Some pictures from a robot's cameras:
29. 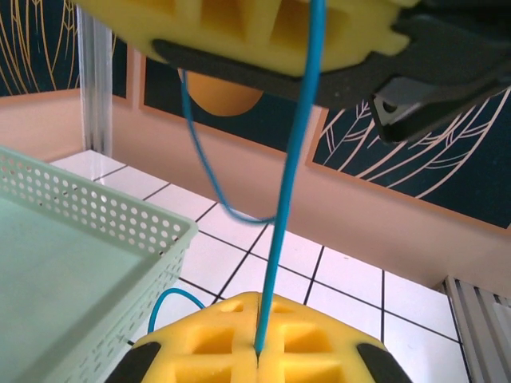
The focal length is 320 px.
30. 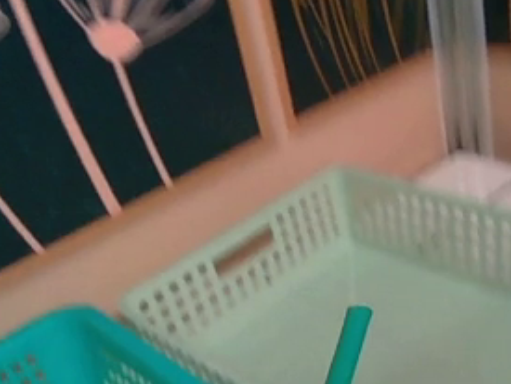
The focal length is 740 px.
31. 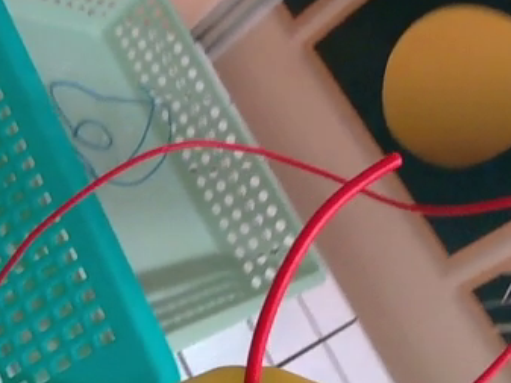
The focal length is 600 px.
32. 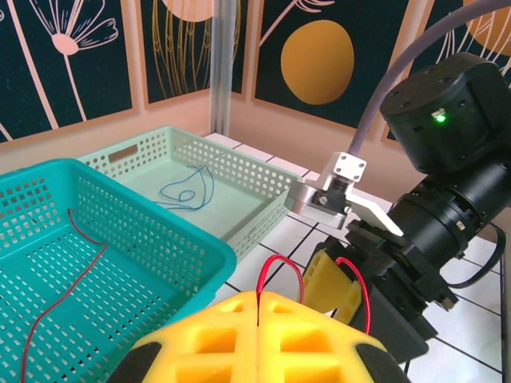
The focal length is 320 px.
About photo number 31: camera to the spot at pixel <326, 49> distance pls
about 0.75 metres
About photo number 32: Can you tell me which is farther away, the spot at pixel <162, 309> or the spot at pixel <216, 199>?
the spot at pixel <216, 199>
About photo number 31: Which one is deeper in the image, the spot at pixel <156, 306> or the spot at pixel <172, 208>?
the spot at pixel <172, 208>
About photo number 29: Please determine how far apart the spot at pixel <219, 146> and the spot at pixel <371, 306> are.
about 0.37 metres
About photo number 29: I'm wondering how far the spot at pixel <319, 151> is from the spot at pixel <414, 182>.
about 0.16 metres
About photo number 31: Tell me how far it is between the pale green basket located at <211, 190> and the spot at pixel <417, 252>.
about 0.29 metres
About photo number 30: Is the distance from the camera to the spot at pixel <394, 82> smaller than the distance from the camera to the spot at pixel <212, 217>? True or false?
false
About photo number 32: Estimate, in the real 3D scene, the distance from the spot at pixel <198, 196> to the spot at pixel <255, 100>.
about 0.35 metres
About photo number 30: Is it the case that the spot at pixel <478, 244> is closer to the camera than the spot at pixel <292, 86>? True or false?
true
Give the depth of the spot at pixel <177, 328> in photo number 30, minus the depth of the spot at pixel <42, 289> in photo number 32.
0.19 metres
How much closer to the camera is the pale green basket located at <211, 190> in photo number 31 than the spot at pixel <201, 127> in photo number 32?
0.35 metres
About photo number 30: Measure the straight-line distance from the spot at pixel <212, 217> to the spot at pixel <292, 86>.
about 0.15 metres
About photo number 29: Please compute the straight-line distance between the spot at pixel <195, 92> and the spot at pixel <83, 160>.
about 0.25 metres
